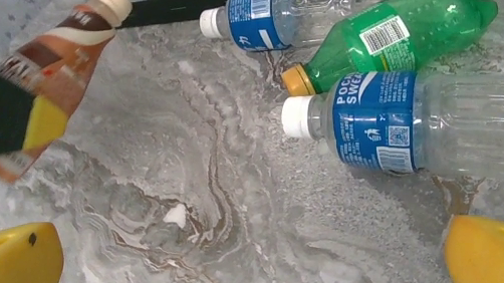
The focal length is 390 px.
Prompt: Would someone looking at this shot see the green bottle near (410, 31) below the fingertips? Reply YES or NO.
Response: NO.

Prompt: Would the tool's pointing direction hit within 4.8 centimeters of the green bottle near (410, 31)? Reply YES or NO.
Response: NO

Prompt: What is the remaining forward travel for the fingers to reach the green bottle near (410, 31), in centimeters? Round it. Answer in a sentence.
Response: The approach-axis offset between the TCP and the green bottle near (410, 31) is 19 centimeters.

